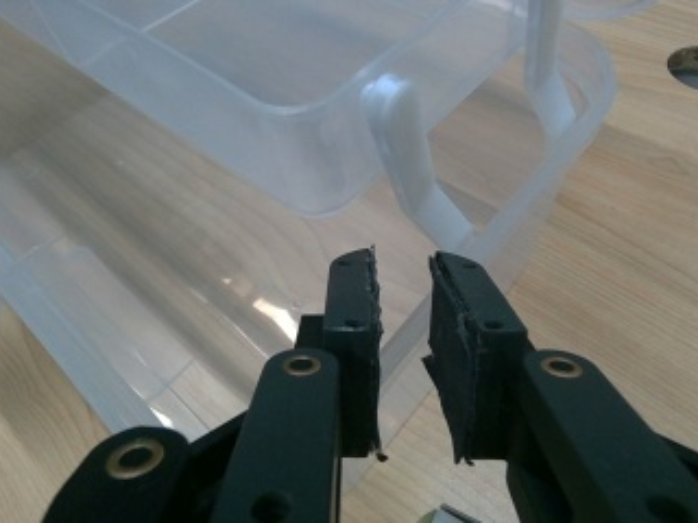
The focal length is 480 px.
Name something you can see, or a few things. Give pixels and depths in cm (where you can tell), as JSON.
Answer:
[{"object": "worktop", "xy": [686, 271], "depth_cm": 22.3}, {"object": "bottom tray", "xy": [542, 164]}]

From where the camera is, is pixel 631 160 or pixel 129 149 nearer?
pixel 631 160

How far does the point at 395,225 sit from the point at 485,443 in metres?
0.183

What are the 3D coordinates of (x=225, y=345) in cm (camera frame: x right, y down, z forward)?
(-5.8, 4.0, 22.5)

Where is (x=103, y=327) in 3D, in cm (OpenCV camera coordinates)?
(-12.1, 3.3, 23.7)

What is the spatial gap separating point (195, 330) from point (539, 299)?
166mm

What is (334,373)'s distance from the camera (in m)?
0.070

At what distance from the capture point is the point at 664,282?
0.221 m

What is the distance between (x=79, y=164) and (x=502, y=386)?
1.033 feet

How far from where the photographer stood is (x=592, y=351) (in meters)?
0.205

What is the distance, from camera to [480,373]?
0.247ft

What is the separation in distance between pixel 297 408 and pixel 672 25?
0.409 meters

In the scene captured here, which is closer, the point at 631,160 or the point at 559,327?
the point at 559,327

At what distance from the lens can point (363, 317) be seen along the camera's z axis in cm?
8.1

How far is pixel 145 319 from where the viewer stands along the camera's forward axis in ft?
0.779

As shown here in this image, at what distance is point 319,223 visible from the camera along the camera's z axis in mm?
260

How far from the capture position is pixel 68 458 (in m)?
0.202

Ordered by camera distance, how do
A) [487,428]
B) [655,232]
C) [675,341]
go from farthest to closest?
1. [655,232]
2. [675,341]
3. [487,428]
